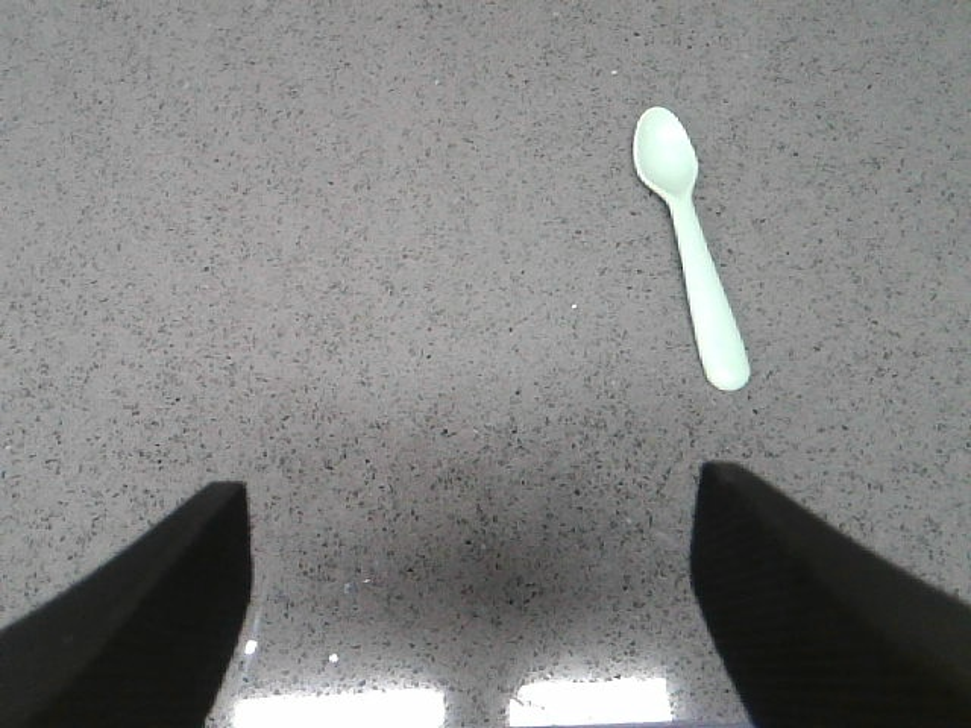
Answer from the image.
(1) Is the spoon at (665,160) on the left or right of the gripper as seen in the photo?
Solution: right
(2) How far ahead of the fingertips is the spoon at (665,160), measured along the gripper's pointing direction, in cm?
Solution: 30.3cm
